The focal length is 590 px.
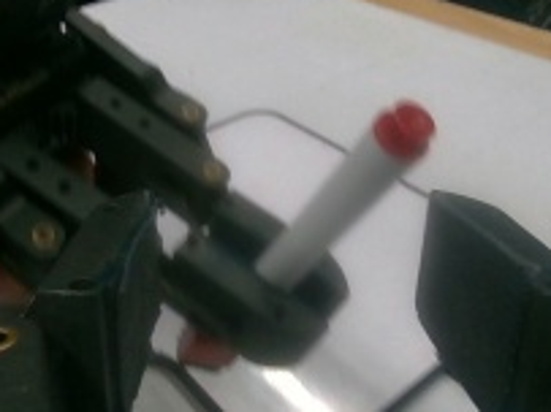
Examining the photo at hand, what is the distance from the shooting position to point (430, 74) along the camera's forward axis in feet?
1.413

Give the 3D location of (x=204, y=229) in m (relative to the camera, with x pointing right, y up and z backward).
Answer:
(-0.019, -0.006, -0.158)

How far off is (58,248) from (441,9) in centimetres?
51.9

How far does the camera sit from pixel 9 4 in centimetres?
14.0

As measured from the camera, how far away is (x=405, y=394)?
213 mm

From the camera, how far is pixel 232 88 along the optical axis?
41.7 centimetres

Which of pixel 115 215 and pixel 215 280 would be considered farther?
pixel 215 280

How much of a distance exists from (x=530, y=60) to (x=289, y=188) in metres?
0.242

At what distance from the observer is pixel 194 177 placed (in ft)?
0.506

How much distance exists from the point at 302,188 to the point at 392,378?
124mm

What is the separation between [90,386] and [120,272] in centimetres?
1.5

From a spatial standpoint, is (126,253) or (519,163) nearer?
(126,253)

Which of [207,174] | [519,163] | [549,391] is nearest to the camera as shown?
[549,391]

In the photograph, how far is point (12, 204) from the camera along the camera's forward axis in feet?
0.442

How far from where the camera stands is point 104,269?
0.076 m

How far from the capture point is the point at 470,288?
0.088 metres

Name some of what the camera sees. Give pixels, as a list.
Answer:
- marker (343, 204)

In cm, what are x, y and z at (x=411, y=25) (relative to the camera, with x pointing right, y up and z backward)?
(11.2, 15.0, -50.1)
